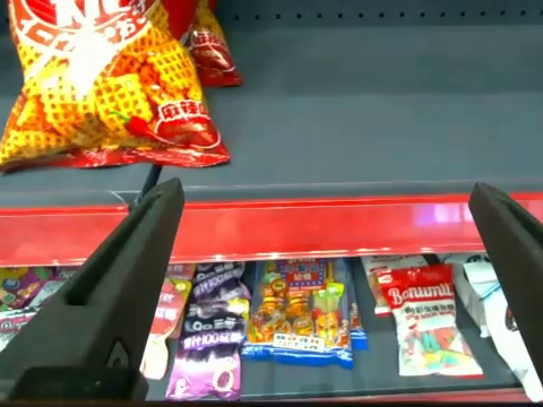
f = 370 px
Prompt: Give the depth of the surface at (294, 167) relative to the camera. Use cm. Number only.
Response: 27.0

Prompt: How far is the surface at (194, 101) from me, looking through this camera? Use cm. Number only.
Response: 26.1

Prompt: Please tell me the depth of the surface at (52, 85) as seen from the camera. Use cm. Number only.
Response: 24.2

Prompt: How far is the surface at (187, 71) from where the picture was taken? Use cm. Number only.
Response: 26.4

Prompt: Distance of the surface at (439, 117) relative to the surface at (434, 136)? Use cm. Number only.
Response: 3.1

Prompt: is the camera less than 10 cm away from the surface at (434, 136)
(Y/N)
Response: N.

